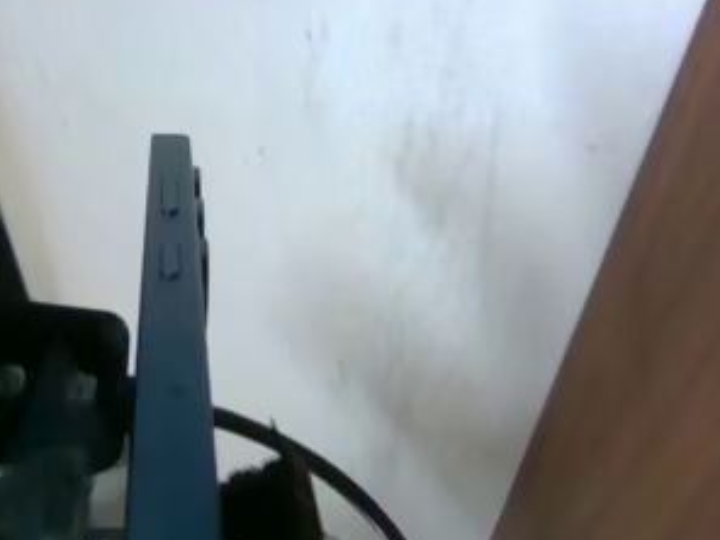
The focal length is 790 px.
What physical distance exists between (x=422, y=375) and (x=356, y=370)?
0.054 metres

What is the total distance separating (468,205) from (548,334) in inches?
6.21

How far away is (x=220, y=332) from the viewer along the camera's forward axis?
54.6 centimetres

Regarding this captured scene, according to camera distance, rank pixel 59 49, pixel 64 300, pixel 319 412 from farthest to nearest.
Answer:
pixel 319 412
pixel 64 300
pixel 59 49

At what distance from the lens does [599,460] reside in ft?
2.004

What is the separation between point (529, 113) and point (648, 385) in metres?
0.192

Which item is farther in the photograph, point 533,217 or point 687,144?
point 533,217

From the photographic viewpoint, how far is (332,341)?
1.894 ft

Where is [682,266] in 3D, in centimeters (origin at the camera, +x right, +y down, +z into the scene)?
(17.7, -0.1, 49.4)

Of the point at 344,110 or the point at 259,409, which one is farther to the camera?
the point at 259,409

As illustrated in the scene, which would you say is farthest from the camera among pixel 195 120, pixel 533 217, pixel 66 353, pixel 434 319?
pixel 434 319

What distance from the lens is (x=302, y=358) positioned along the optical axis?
0.584 metres

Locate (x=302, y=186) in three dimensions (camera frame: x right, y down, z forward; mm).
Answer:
(-35, -49, 473)

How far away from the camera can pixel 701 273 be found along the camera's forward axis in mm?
478

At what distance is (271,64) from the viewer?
1.353 feet

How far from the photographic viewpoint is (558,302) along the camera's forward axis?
0.600 m

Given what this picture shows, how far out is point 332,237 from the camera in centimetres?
50.7

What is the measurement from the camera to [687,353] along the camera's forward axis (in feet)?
1.632

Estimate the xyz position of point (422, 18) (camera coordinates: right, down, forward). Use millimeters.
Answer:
(29, -127, 416)

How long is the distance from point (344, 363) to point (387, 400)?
0.210 feet

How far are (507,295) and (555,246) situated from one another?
0.161 feet

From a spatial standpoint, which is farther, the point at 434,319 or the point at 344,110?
the point at 434,319

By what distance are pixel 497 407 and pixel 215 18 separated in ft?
1.364
